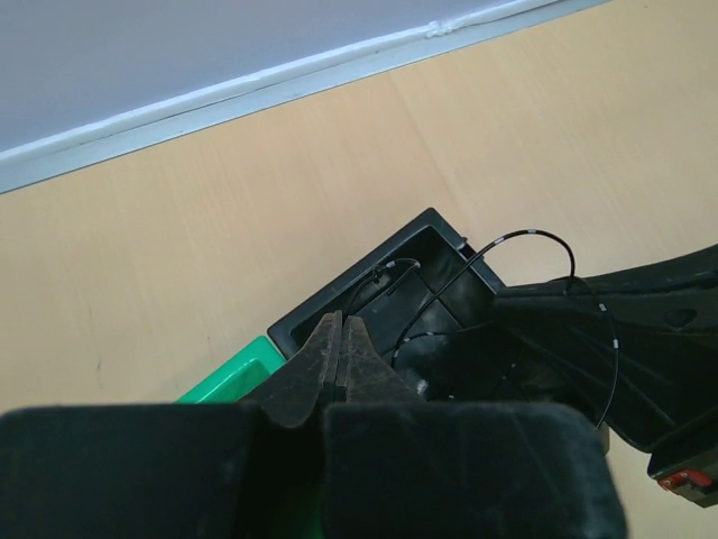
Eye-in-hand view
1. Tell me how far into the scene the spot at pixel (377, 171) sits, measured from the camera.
35.3 centimeters
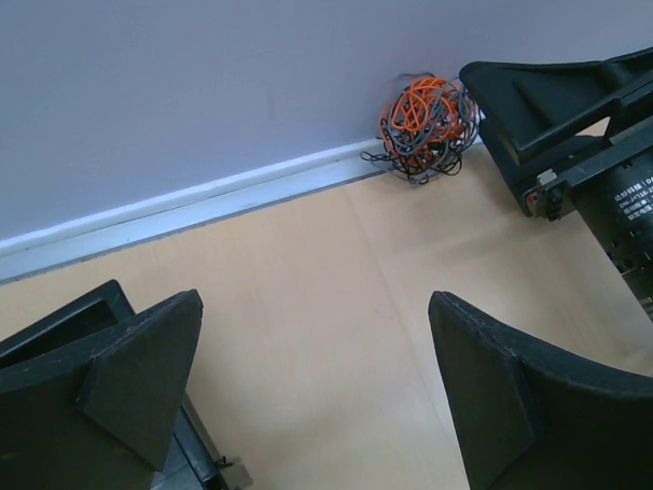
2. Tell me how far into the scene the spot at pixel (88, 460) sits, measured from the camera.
8.3 centimeters
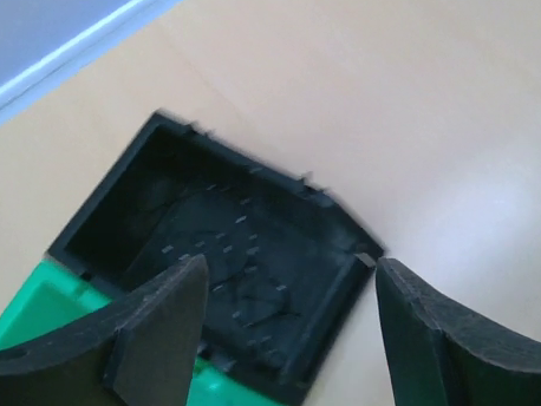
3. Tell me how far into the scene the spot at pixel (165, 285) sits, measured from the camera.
11.7 centimeters
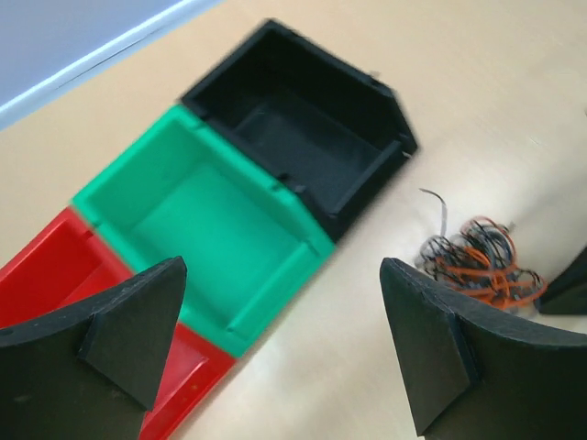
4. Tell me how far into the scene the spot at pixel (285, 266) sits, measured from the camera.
28.6 centimeters
